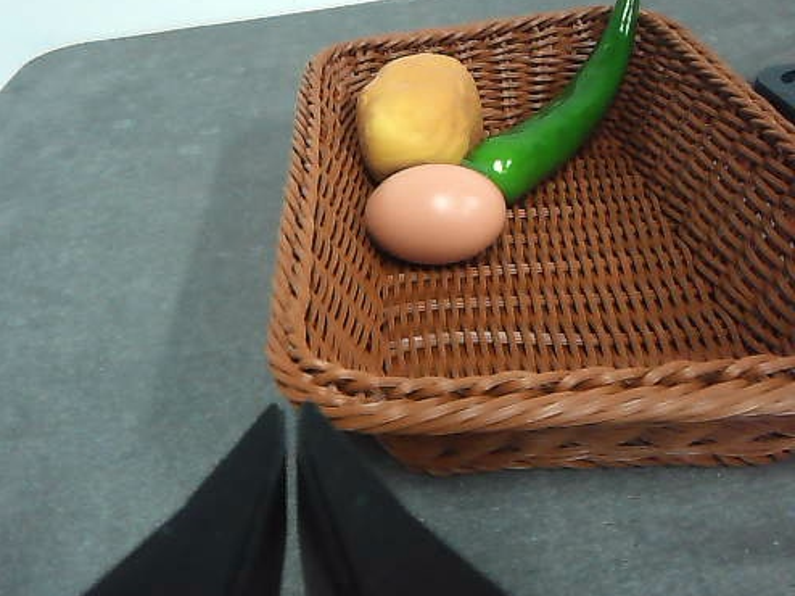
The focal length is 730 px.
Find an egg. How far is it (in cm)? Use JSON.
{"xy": [432, 215], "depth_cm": 30.3}
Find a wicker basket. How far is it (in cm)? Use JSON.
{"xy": [618, 335], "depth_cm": 27.7}
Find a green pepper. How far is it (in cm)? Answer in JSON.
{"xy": [517, 158], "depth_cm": 34.1}
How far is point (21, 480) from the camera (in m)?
0.27
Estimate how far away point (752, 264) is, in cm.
27.1
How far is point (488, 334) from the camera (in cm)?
28.8
